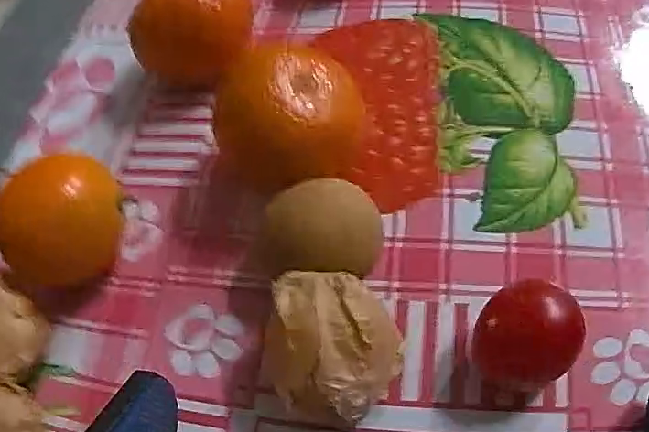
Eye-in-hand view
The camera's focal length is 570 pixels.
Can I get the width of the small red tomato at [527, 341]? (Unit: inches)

Looks like 0.8 inches.

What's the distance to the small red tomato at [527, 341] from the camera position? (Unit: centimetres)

10.0 centimetres, roughly.

